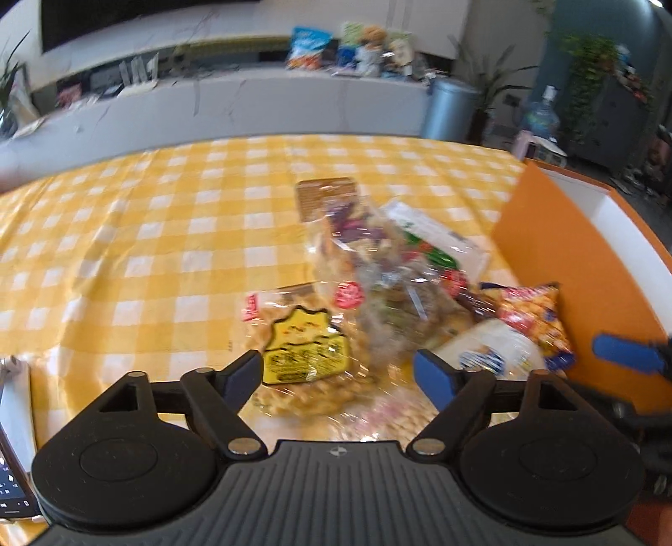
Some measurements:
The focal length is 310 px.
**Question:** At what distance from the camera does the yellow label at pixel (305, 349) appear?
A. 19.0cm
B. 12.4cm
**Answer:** A.

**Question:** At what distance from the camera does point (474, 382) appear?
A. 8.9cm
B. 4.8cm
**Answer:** A.

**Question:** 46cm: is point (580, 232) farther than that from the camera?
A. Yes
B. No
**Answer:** B.

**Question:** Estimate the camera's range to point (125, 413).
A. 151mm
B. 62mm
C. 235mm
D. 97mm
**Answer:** B.

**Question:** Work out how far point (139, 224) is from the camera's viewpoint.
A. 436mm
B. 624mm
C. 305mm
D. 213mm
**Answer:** C.

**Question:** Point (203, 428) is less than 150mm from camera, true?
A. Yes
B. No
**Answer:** A.

